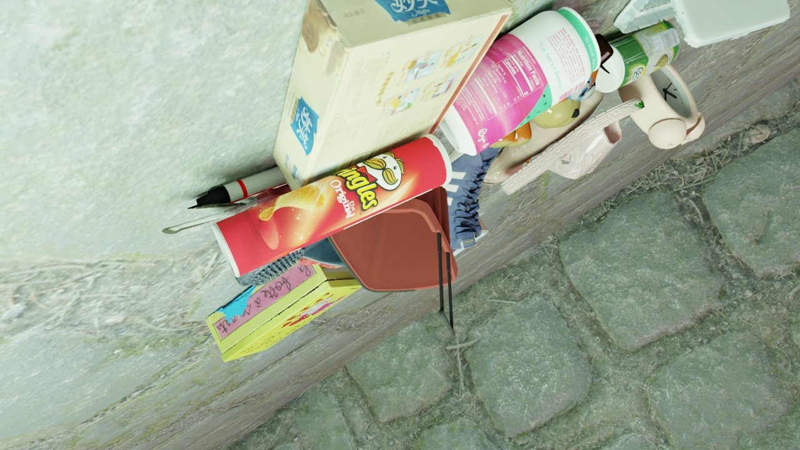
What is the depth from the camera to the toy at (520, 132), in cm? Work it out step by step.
Edge pixels: (606, 39), (503, 147)
Physical span parallel to the image plane: about 18.2 cm
Span in the image = sqrt((606 - 503)^2 + (147 - 39)^2) = 149 px
Focal length: about 570 px
Distance from the camera = focal length * physical span / span in the image = 570 * 18.2 / 149 = 69.6 cm
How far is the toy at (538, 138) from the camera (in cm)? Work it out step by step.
Edge pixels: (484, 183), (603, 94)
Physical span parallel to the image plane: about 23.5 cm
Span in the image = sqrt((603 - 484)^2 + (183 - 94)^2) = 149 px
Distance from the camera = focal length * physical span / span in the image = 570 * 23.5 / 149 = 89.9 cm
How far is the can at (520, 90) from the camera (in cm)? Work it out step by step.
Edge pixels: (439, 126), (592, 31)
Physical span parallel to the image plane: about 18.6 cm
Span in the image = sqrt((592 - 439)^2 + (126 - 31)^2) = 180 px
Distance from the camera = focal length * physical span / span in the image = 570 * 18.6 / 180 = 58.9 cm
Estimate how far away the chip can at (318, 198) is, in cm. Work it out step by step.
Edge pixels: (223, 251), (445, 151)
Physical span parallel to the image plane: about 21.9 cm
Span in the image = sqrt((445 - 223)^2 + (251 - 151)^2) = 243 px
Distance from the camera = focal length * physical span / span in the image = 570 * 21.9 / 243 = 51.4 cm
